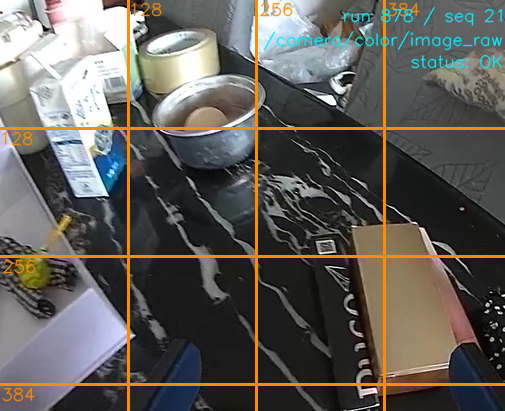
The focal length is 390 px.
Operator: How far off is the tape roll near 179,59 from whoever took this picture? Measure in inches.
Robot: 17.5 inches.
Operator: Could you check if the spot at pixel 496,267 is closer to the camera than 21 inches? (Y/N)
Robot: Y.
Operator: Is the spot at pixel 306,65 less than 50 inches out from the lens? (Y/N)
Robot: N.
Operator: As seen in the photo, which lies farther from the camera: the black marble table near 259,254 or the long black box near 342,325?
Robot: The black marble table.
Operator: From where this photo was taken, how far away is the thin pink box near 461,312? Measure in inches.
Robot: 8.4 inches.
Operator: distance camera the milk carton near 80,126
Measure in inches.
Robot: 11.7 inches.
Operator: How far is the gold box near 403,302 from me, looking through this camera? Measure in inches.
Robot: 7.8 inches.
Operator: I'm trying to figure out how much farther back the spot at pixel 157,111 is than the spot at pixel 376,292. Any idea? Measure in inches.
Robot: 5.2 inches.
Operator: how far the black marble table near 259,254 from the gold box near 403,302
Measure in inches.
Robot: 4.5 inches.
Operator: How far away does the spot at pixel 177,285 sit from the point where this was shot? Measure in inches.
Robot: 10.7 inches.
